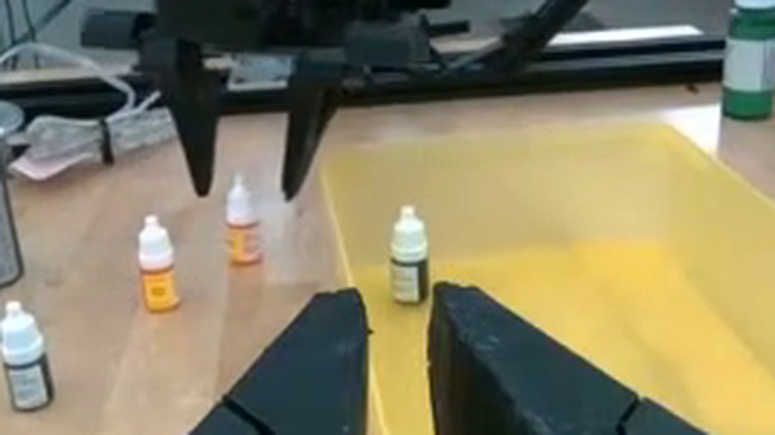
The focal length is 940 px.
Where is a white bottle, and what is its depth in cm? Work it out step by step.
Position in the image: (21, 343)
Edge pixels: (11, 302), (36, 409)
Span in the image = √((36 − 11)² + (409 − 302)²) = 110 px
Physical span ≈ 4.9 cm
Distance = focal length × physical span ÷ span in the image = 940 × 4.9 ÷ 110 = 41.9 cm
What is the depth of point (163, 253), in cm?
48.4
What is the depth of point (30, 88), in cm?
77.2
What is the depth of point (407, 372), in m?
0.417
